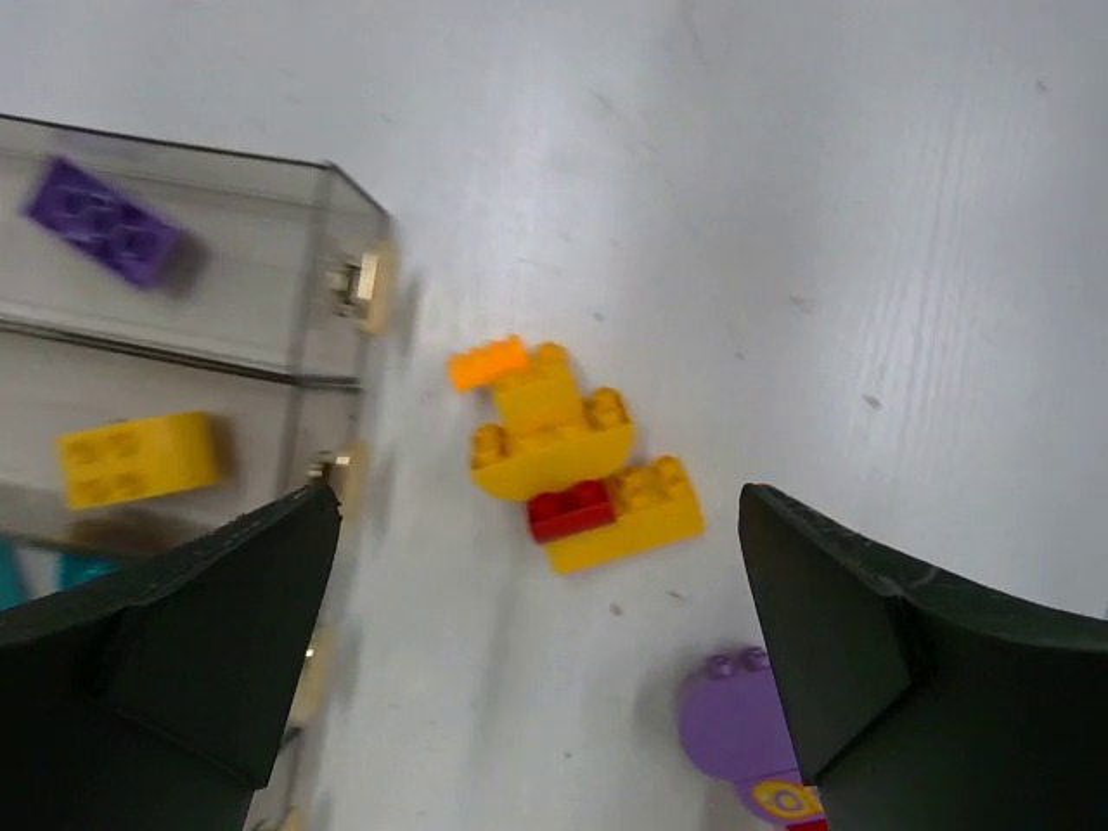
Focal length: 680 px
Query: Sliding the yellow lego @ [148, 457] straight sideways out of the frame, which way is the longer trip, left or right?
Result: right
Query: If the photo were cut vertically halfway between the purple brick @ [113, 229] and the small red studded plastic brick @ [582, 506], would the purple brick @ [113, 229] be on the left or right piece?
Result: left
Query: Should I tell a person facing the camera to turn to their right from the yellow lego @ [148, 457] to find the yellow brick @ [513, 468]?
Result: no
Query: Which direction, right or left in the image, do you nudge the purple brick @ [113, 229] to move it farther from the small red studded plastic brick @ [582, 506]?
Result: left
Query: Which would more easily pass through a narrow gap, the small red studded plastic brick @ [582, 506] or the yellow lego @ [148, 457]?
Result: the small red studded plastic brick
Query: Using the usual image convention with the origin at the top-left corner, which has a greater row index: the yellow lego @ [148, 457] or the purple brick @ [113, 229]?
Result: the yellow lego
